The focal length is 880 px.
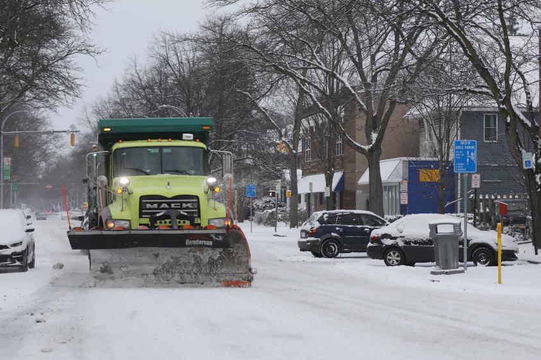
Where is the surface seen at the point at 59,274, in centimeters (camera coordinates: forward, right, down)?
(2213, -535, 240)

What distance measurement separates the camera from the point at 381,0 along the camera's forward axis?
76.9ft

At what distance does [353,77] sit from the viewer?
45.8 metres

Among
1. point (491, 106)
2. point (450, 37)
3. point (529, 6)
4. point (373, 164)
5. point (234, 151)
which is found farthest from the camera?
point (234, 151)

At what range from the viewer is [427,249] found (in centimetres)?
2491

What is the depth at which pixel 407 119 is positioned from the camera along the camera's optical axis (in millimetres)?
55672

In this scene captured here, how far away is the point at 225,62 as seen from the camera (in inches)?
1299

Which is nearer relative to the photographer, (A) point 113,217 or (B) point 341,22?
(A) point 113,217

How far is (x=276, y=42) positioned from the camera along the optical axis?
34.0m

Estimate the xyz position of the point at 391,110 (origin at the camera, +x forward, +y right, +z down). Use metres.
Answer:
(33.05, 4.56, -2.61)

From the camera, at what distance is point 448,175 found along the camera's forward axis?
5133 centimetres

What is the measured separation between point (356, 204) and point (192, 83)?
1587 cm

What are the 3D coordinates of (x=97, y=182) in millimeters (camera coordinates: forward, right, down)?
(18258, -3623, 61)

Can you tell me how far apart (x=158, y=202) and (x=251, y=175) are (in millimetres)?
54616

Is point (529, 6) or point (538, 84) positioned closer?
point (529, 6)

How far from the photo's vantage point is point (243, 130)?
2146 inches

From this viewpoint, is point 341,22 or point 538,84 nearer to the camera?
point 341,22

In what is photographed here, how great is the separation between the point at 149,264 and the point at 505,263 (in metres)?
12.8

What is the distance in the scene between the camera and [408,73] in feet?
112

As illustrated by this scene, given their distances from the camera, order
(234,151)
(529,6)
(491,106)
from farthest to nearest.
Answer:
(234,151), (491,106), (529,6)

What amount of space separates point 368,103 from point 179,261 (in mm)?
18604

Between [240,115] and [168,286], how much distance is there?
37.9 meters

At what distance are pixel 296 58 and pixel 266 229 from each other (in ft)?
88.7
